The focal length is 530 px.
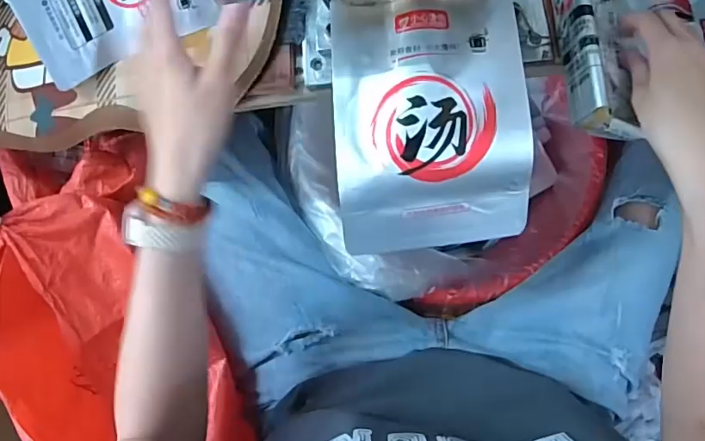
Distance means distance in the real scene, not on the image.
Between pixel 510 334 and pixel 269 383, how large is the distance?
0.816 feet

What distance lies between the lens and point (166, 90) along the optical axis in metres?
0.322

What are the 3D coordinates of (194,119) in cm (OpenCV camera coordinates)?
(-10.1, -6.3, 32.2)

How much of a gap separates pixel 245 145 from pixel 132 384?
326mm

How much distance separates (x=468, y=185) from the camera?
347 mm

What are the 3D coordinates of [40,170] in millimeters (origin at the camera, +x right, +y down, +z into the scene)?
(-439, -57, 649)

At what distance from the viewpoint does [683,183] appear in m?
0.277

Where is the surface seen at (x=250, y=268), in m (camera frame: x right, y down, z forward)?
(-0.102, 0.050, 0.525)

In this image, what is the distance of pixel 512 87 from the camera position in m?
0.330

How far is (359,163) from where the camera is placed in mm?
341

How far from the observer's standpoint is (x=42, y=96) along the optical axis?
45.7cm

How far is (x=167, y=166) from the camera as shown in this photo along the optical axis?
33.0 cm

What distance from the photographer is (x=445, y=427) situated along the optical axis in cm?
34.4

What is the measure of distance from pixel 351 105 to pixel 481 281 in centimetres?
29.4

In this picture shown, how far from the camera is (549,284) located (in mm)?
525

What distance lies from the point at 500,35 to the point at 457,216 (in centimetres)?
12.7
